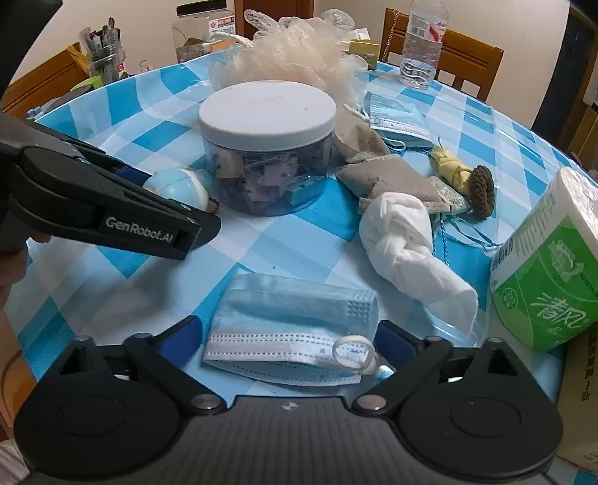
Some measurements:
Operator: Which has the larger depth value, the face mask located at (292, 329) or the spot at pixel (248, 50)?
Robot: spot at pixel (248, 50)
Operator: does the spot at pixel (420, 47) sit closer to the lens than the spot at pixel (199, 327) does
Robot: no
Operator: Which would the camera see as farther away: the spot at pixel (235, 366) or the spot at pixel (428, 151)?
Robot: spot at pixel (428, 151)
